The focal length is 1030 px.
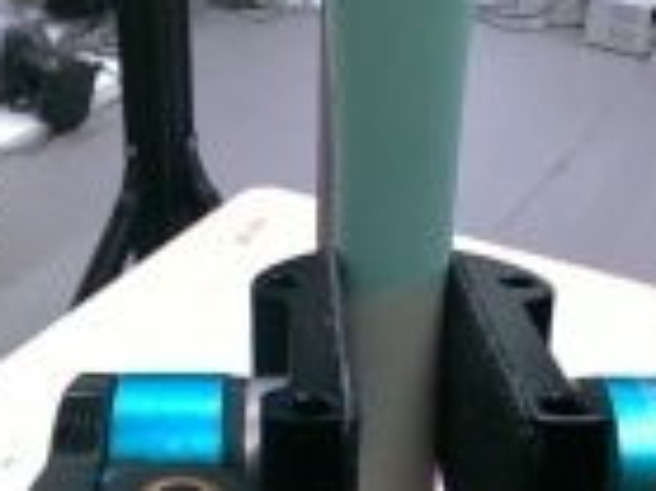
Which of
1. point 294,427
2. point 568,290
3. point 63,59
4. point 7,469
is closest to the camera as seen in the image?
point 294,427

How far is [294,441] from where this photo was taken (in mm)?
75

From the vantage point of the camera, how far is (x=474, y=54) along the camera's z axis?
3194mm

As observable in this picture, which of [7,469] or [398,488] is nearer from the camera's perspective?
[398,488]

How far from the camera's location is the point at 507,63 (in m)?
3.110

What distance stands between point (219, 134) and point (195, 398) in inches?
101.61

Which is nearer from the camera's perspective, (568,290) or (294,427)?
(294,427)

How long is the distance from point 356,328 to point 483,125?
2621mm

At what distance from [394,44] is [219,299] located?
580 millimetres

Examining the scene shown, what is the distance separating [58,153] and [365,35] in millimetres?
2425

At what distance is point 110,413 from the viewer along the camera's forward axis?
0.082m

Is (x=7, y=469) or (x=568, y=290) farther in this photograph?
(x=568, y=290)

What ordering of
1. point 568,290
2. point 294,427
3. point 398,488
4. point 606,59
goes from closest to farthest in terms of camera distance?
point 294,427
point 398,488
point 568,290
point 606,59

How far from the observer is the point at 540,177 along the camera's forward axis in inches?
94.69

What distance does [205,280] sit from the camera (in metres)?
0.687

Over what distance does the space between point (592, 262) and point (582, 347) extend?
57.64 inches

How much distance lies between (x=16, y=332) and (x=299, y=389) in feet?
5.814

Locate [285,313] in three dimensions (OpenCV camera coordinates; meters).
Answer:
(-0.004, 0.007, 0.097)

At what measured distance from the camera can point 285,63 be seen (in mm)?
3109

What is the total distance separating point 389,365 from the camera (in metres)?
0.103

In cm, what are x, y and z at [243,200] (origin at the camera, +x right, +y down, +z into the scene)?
(-6.7, -3.4, 79.9)

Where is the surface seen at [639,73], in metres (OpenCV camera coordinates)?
(0.914, -0.505, 3.078)

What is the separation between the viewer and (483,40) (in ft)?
10.910
